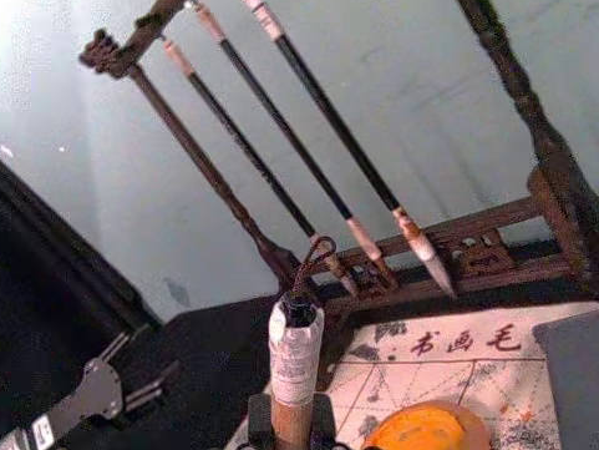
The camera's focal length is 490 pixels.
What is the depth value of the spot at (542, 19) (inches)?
13.8 inches

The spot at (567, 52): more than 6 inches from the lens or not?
yes

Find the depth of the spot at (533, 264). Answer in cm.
33.1 centimeters

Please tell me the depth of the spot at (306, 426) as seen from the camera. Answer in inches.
5.6 inches

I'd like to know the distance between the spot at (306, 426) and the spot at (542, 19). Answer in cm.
33.2 centimeters

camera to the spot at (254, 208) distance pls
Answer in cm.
64.2 centimeters

